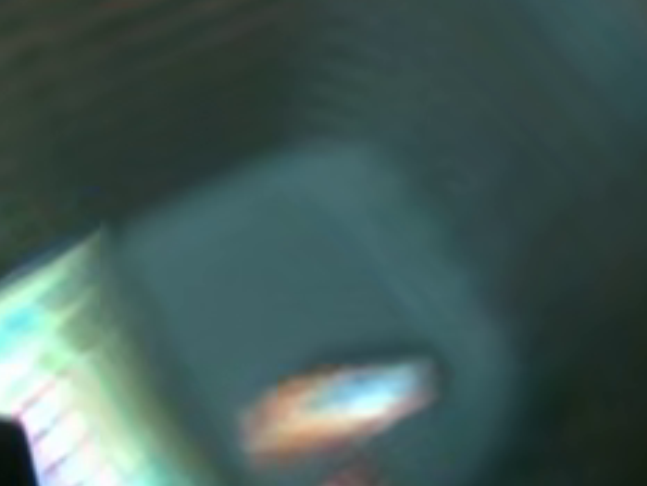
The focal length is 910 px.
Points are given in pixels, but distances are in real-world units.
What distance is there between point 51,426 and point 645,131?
311mm

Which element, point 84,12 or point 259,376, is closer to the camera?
point 84,12

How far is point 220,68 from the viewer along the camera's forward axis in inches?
16.98

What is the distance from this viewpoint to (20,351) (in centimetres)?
47.7

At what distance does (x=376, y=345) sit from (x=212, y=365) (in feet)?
0.294

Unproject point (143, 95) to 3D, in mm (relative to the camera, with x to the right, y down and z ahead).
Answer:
(-80, -67, 419)

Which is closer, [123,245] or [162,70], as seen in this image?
[162,70]

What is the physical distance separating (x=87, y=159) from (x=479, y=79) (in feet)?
0.619

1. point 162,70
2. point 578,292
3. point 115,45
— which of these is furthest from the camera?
point 578,292

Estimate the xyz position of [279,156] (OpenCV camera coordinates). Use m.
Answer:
(-0.025, -0.052, 0.545)

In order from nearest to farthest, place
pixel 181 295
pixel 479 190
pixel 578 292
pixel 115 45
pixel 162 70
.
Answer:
pixel 115 45 < pixel 162 70 < pixel 578 292 < pixel 479 190 < pixel 181 295

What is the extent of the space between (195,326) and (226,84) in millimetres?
143

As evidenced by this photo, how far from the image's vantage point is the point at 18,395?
47.0 cm

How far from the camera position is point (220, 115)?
0.471 m

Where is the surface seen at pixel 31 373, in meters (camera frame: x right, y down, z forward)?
(-0.139, 0.062, 0.473)

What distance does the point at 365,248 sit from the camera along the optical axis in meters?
0.542

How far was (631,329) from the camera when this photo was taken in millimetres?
420

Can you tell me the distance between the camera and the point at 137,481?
45.6 centimetres

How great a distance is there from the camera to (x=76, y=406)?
46.8 cm

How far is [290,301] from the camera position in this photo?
52.7 cm

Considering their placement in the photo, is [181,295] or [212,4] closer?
[212,4]

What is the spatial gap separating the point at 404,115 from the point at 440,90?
4.6 cm

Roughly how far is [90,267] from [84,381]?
2.66 inches
